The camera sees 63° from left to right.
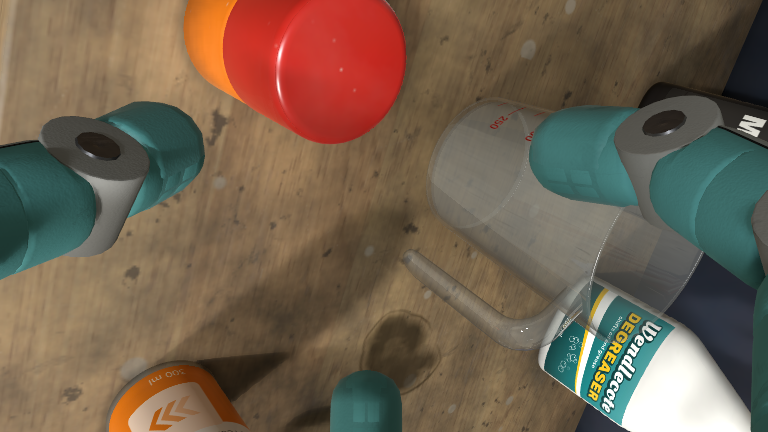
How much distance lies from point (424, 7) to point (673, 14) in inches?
10.70

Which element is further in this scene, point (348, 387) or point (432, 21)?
point (432, 21)

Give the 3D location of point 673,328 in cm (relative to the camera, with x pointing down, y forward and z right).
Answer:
(9.5, 53.3, 24.5)

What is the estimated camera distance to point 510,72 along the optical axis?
1.437 feet

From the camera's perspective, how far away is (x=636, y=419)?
53.3 centimetres

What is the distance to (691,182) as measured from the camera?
0.356ft

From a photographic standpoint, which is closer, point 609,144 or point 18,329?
point 609,144

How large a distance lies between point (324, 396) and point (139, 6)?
0.29m

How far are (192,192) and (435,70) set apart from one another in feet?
0.55

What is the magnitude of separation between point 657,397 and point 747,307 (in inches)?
6.52

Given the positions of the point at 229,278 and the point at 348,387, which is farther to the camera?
the point at 229,278

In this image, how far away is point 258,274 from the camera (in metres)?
0.38

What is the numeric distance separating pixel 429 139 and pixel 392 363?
17.9 cm

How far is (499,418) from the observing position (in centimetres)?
62.0

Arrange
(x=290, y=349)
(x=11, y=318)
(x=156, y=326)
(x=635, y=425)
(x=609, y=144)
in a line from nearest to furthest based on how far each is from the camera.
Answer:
1. (x=609, y=144)
2. (x=11, y=318)
3. (x=156, y=326)
4. (x=290, y=349)
5. (x=635, y=425)

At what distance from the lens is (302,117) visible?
0.804 ft

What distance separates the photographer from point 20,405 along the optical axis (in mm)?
320

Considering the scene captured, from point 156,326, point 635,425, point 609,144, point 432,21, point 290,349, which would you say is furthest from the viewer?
point 635,425

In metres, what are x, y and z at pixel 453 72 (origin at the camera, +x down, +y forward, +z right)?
(-0.093, 0.406, 0.045)

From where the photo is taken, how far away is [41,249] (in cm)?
10.5

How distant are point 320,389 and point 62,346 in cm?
18.3

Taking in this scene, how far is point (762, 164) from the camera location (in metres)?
0.10

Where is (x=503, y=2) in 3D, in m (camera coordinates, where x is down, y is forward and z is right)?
(-0.138, 0.409, 0.078)
